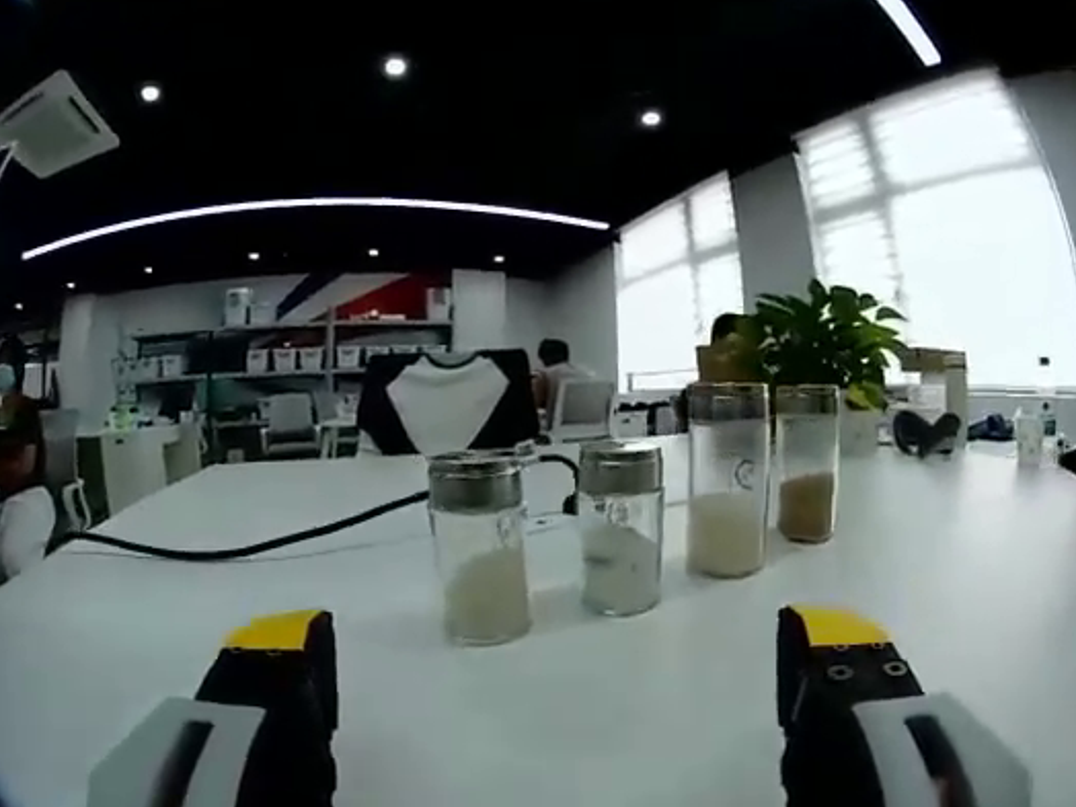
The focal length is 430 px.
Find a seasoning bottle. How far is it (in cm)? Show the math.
Pixel: (621, 475)
Edges: (582, 527), (662, 527)
Apparent size = 662 − 582 = 80 px
Physical size ≈ 4.1 cm
Depth = focal length × physical size ÷ apparent size = 430 × 4.1 ÷ 80 = 22.0 cm
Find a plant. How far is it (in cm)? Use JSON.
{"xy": [822, 337], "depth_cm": 74.4}
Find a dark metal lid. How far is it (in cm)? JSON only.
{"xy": [713, 399], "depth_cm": 24.4}
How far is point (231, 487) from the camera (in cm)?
50.0
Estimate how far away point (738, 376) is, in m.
0.920
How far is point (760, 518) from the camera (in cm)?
24.6
